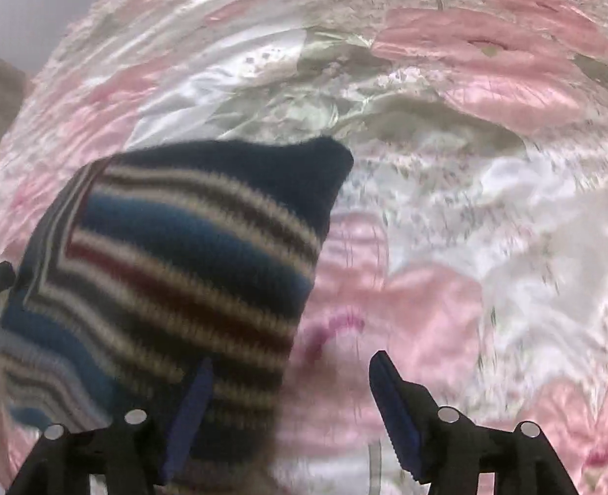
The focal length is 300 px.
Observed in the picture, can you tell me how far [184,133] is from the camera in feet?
0.837

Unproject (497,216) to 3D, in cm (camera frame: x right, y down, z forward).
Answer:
(13.3, -2.5, 17.6)

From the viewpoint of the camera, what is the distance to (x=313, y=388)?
6.85 inches

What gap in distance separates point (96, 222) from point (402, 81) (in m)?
0.257

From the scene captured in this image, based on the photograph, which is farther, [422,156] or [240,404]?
[422,156]

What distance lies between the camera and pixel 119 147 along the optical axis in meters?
0.272

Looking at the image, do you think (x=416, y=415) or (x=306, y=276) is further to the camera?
(x=306, y=276)

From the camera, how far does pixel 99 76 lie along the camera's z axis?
340 mm

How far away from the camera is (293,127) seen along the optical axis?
0.230 meters

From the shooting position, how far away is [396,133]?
0.209 m

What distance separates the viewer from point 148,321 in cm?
13.3

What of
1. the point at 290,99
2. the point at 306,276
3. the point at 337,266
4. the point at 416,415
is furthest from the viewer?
the point at 290,99

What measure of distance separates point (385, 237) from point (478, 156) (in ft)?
0.316

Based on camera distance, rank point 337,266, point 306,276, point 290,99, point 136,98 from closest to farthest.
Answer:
1. point 306,276
2. point 337,266
3. point 290,99
4. point 136,98

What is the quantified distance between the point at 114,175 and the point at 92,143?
0.175 m

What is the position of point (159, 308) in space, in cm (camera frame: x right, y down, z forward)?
(-7.2, 2.9, 13.6)

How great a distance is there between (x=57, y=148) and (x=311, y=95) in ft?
1.215

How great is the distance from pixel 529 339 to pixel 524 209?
0.289ft

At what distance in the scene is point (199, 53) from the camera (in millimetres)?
284

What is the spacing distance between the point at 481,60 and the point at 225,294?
29.6 cm

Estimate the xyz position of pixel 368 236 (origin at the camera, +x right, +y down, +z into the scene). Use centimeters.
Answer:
(4.3, -0.8, 20.0)

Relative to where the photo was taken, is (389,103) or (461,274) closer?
(461,274)

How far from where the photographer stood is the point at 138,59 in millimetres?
318
